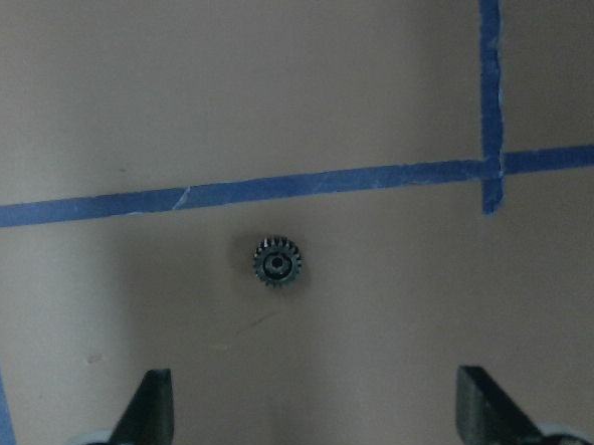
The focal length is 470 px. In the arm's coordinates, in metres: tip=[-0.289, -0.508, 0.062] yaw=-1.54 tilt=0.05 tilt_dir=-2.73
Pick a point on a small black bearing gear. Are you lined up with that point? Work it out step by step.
Small black bearing gear: pixel (276, 263)
Where the gripper would land: (300, 312)
Offset right in the image ~ -0.010 m
Offset up in the image ~ 0.025 m
Image right, in the arm's axes = (cos(yaw), sin(yaw)) = (cos(-1.54), sin(-1.54)) = (0.031, -1.000)
Image up, in the arm's axes = (-sin(yaw), cos(yaw)) = (1.000, 0.031)
Move = offset right * image right + offset up * image up = -0.010 * (0.031, -1.000) + 0.025 * (1.000, 0.031) = (0.025, 0.011) m
New position = tip + move = (-0.289, -0.508) + (0.025, 0.011) = (-0.264, -0.497) m
Distance to move = sqrt(0.025**2 + 0.011**2) = 0.027 m
Lined up (within 0.02 m)? 0.027 >= 0.02, so no
